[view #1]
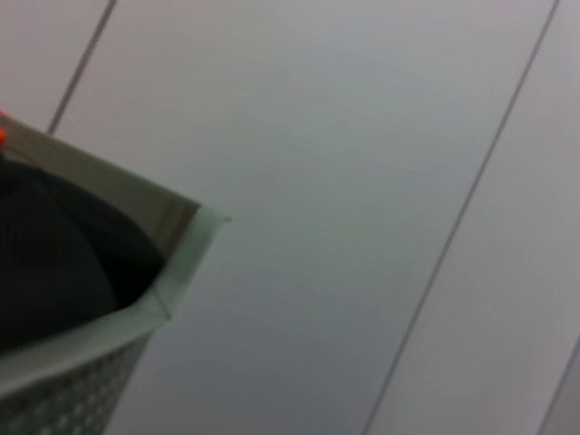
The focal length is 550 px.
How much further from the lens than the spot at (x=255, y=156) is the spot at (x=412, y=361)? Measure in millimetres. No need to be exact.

142 millimeters

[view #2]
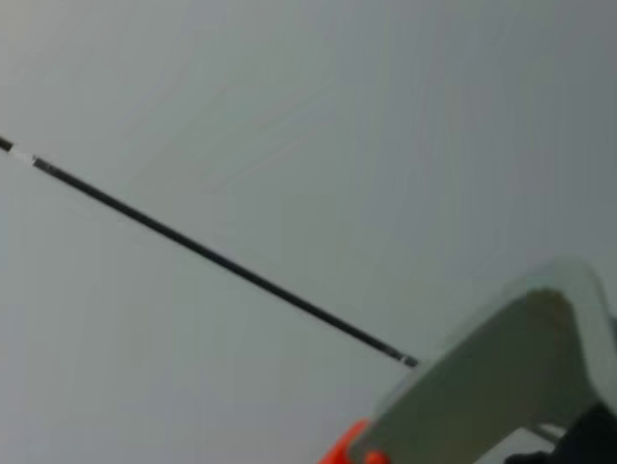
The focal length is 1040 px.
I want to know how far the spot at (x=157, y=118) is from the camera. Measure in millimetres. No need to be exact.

426 millimeters

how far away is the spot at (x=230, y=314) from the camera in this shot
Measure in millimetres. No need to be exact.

434 millimeters

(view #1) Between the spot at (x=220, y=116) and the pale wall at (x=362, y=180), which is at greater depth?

The pale wall at (x=362, y=180)

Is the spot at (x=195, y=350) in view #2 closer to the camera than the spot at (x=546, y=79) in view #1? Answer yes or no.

Yes

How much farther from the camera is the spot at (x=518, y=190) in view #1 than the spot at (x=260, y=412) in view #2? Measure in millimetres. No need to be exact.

190 millimeters

